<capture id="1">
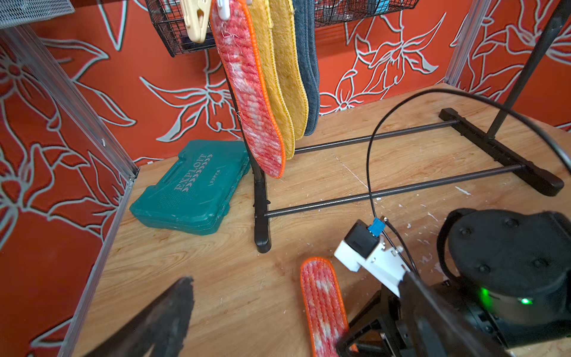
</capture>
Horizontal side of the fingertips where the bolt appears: right
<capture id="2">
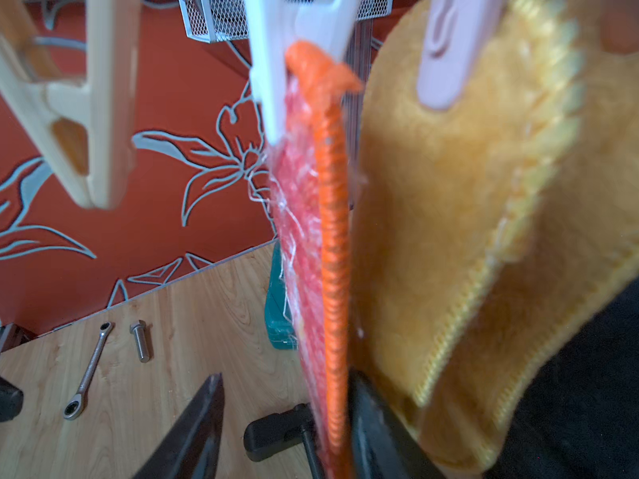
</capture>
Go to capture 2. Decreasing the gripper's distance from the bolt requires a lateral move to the left.
